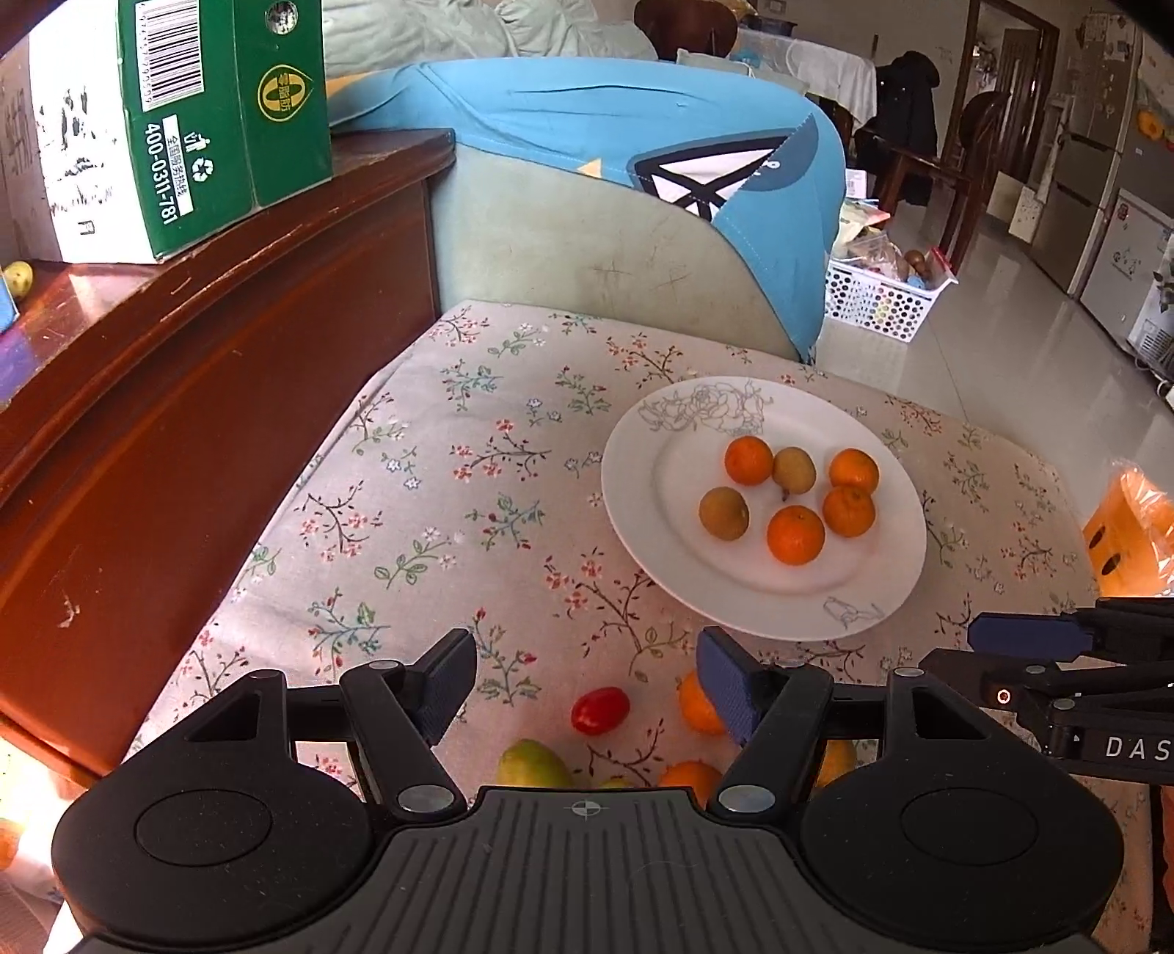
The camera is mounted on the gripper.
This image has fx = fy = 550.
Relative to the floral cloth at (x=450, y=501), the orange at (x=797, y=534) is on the right in the image.
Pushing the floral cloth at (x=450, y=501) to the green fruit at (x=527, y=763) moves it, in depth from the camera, closer
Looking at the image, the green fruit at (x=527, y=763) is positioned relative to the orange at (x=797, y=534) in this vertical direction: down.
